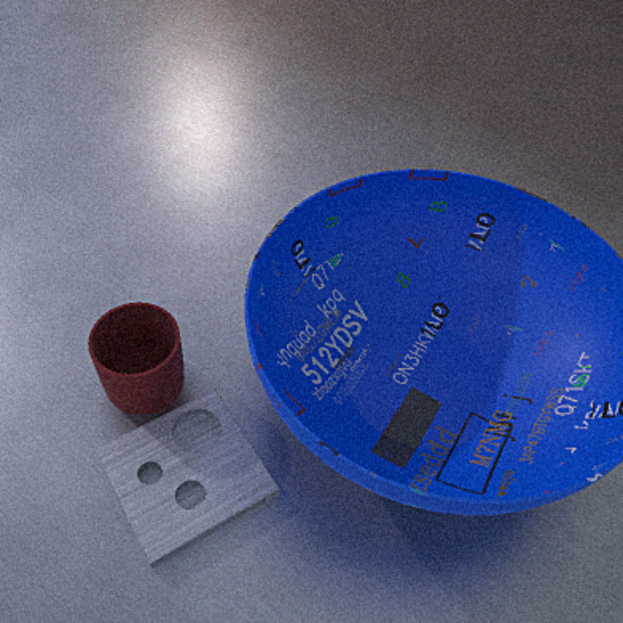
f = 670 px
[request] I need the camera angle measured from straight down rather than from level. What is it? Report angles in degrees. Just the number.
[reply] 37
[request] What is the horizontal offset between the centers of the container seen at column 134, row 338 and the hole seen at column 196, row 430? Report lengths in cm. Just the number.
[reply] 6
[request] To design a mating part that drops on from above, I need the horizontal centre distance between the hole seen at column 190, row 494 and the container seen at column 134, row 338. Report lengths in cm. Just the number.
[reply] 10
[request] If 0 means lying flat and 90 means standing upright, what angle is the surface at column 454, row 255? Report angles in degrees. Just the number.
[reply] 44
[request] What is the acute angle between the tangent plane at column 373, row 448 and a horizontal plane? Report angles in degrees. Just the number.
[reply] 33
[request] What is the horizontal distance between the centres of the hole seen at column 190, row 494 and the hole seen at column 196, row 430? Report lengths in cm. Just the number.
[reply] 4
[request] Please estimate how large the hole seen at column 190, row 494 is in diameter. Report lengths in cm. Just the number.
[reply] 2
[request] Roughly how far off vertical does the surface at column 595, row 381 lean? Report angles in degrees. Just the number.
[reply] 40
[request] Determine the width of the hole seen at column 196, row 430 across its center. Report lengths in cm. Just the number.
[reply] 3
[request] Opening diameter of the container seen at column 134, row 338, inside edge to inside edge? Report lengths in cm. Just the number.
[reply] 5
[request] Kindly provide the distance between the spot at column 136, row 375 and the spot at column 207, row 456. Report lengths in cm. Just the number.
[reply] 7
